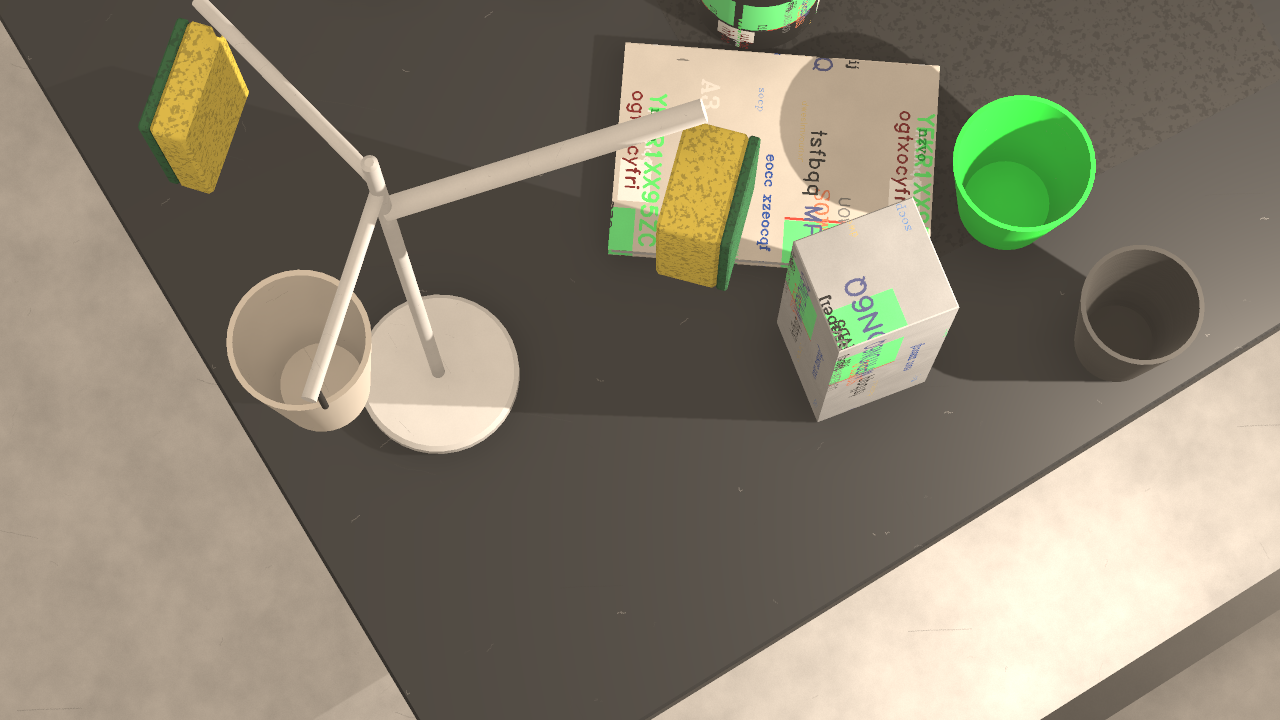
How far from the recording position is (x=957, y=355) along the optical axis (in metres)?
1.788

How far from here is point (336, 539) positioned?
69.34 inches

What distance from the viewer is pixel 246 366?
1418mm

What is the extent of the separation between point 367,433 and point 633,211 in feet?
0.745

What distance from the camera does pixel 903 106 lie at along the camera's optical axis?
5.948ft

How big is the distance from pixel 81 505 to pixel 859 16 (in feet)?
3.036

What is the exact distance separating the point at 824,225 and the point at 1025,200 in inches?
5.34

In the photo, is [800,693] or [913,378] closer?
[913,378]

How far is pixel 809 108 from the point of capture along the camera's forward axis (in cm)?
181.3

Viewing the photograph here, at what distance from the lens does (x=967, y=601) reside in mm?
2384

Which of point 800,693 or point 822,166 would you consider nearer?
point 822,166

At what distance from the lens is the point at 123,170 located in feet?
5.961

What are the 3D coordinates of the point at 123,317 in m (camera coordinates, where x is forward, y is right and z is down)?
(2.442, -0.462, -0.038)

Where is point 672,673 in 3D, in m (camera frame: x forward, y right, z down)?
(1.742, 0.021, 0.200)

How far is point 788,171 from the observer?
5.915 feet

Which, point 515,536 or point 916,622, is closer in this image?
point 515,536

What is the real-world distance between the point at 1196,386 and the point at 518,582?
2.925ft
